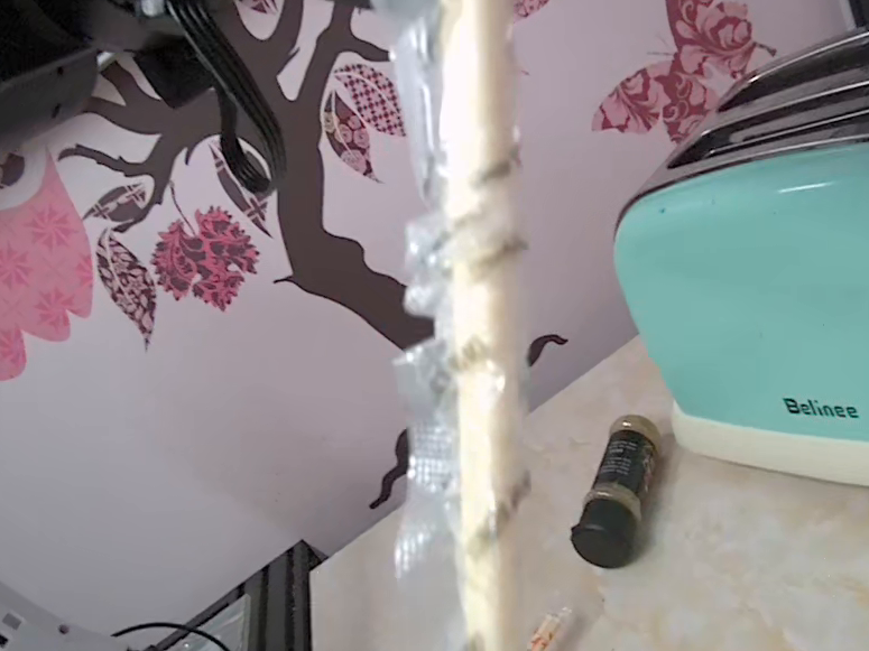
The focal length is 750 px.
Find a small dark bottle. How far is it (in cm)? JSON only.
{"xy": [617, 492], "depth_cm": 51.1}
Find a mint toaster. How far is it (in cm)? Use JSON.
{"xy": [862, 306], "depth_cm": 37.1}
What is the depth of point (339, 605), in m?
0.652
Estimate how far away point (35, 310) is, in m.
0.634
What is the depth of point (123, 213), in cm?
62.5
